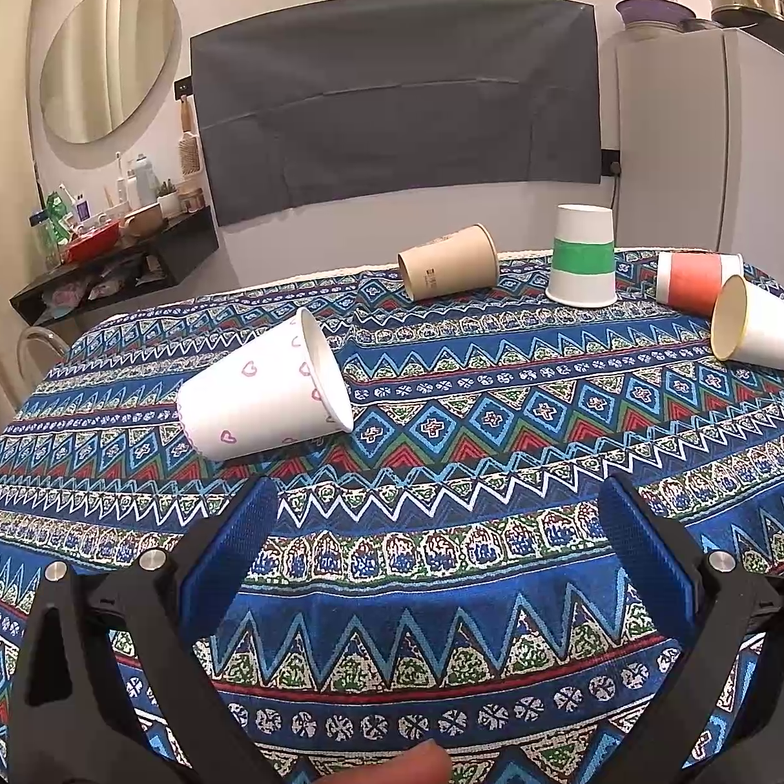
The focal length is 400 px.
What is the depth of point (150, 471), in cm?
21.2
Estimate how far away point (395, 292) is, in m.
0.415
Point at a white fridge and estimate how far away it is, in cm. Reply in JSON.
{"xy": [721, 121], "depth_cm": 58.5}
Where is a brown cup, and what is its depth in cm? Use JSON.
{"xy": [453, 263], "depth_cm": 37.0}
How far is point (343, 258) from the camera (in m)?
1.130
